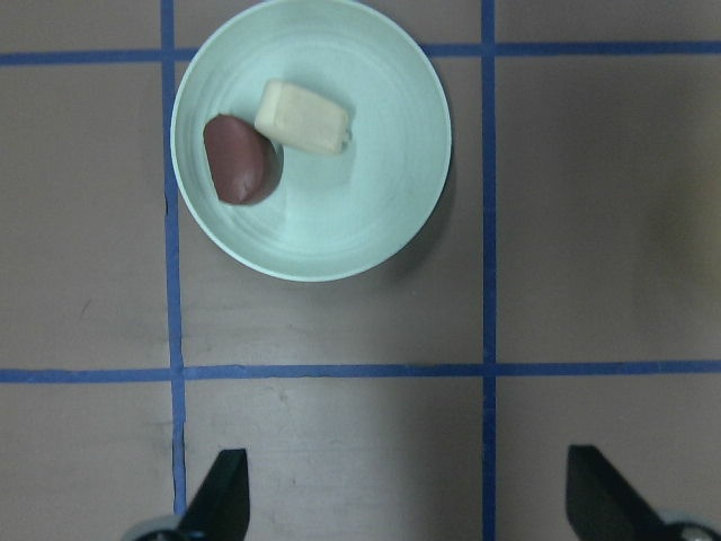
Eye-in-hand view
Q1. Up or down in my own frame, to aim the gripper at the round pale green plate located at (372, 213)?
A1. For pointing at the round pale green plate located at (372, 213), the required vertical shift in the gripper frame is up.

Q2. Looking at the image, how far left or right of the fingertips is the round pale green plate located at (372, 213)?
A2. For the round pale green plate located at (372, 213): 0.006 m to the left.

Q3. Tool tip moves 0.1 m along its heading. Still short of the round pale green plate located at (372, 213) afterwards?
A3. Yes

